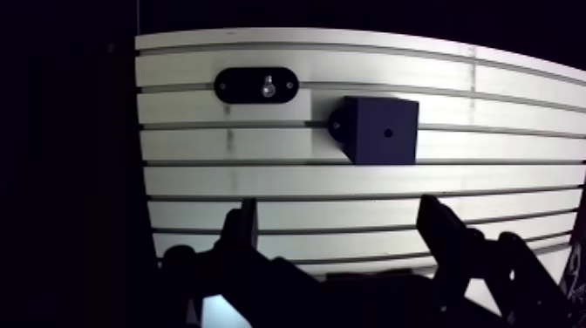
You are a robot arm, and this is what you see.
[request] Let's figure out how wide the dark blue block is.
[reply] 0.075 meters
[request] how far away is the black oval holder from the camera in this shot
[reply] 0.401 meters
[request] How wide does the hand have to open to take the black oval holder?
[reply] 0.045 meters
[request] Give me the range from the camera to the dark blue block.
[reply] 0.359 meters
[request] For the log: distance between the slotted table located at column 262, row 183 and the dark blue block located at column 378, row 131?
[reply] 0.170 meters
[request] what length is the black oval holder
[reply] 0.105 meters
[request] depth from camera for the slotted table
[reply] 0.445 meters
